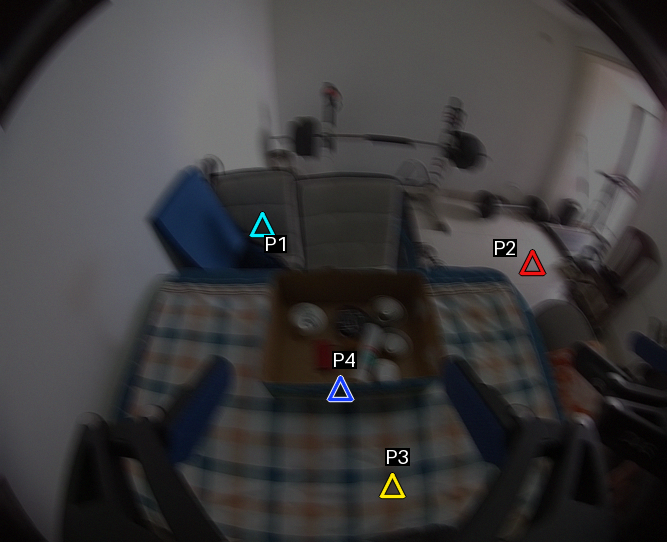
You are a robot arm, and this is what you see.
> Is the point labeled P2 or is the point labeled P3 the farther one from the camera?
The point labeled P2
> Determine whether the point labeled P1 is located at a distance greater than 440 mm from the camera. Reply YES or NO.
YES
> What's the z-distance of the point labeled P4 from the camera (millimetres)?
394 mm
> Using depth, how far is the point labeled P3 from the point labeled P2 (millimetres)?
2239 mm
